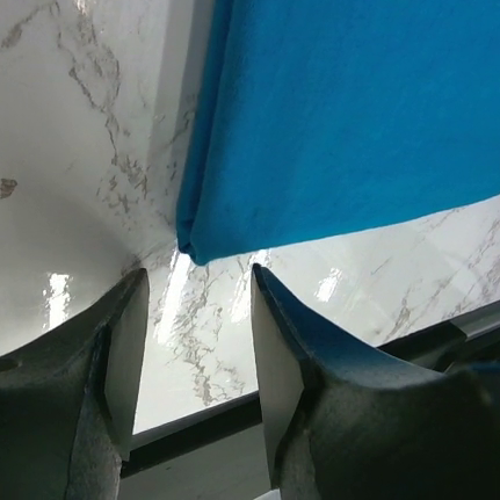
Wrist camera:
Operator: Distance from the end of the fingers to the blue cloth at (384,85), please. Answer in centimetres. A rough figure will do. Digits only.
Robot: 9
